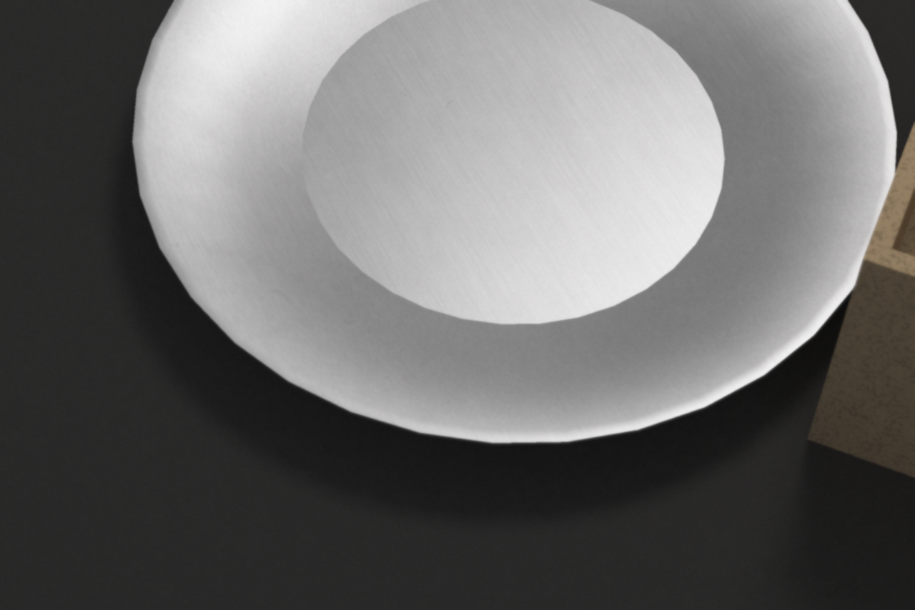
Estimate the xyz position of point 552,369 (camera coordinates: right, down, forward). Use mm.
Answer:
(22, 15, 477)

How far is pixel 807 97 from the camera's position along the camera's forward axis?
0.521m

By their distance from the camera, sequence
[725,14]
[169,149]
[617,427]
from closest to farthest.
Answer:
[617,427]
[169,149]
[725,14]

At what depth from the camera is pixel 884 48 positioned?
1.792 ft

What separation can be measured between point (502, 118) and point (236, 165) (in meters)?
0.070

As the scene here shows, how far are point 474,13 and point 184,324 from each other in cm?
12.0

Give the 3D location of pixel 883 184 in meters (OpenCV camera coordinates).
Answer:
(0.104, -0.029, 0.498)

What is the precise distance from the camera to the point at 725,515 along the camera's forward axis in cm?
47.0

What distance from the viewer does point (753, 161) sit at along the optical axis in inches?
20.33

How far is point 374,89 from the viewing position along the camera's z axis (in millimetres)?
532

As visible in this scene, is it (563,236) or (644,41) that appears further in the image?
(644,41)

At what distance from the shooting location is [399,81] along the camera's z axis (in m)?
0.534

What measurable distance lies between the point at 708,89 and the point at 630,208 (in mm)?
44

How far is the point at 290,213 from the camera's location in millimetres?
507

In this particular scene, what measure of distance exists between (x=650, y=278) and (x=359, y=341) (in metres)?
0.074

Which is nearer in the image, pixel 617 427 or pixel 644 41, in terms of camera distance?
pixel 617 427

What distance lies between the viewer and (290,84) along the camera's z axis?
529 millimetres

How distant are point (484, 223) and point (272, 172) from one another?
0.179 ft

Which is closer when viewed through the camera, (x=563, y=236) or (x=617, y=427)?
(x=617, y=427)

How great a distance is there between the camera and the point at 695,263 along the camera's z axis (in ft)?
1.643

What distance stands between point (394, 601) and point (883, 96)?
0.586 ft

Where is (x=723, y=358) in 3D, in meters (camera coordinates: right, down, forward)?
(0.061, 0.012, 0.474)

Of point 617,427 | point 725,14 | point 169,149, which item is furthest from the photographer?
point 725,14
